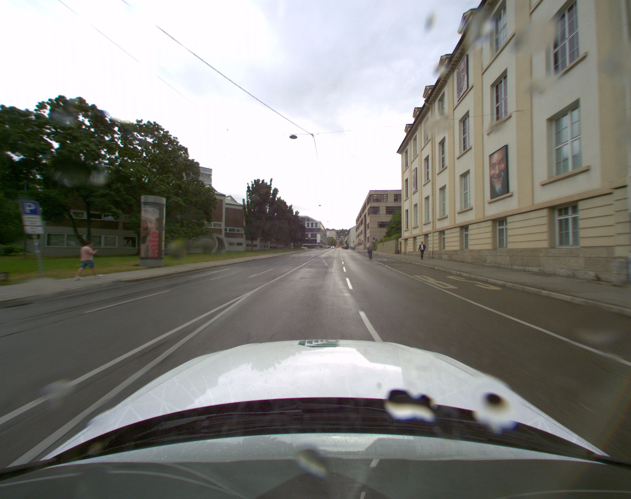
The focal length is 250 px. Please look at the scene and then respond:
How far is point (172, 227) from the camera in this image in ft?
93.5

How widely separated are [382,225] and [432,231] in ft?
159

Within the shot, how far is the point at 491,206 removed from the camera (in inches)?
672

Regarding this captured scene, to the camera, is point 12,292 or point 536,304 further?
point 12,292

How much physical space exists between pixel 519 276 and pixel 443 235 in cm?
1488

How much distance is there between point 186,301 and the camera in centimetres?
724

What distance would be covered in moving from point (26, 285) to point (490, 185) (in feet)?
81.0

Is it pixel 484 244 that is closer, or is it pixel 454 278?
pixel 454 278

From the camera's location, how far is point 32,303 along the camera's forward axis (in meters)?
7.59

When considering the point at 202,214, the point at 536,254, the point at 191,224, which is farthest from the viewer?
the point at 202,214

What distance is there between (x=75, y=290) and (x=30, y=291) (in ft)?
3.52

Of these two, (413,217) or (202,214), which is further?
(202,214)

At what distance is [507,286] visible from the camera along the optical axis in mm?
9764

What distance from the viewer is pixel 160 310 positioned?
6307 mm

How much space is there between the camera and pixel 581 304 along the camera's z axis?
6.77 meters

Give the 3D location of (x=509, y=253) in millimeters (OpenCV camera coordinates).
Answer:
(11525, 248, 14984)

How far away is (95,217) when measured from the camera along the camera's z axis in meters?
38.3

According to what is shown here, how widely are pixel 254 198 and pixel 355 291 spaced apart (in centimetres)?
4346

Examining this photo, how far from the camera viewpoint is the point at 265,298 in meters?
7.31

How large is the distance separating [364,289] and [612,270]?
8.65 m

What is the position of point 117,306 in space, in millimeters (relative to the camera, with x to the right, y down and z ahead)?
(-5320, 1496, 6783)

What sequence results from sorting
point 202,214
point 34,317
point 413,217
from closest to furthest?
1. point 34,317
2. point 413,217
3. point 202,214

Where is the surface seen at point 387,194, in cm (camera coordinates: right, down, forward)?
(2130, -1631, 7464)
